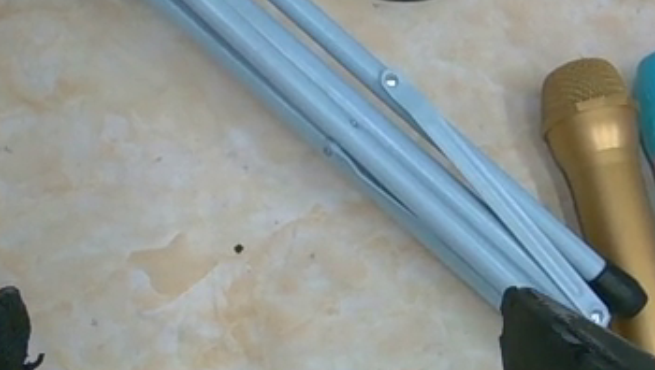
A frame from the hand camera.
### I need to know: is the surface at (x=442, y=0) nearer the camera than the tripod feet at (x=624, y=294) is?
No

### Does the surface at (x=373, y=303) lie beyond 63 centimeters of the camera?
No

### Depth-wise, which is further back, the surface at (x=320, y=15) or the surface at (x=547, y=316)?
The surface at (x=320, y=15)

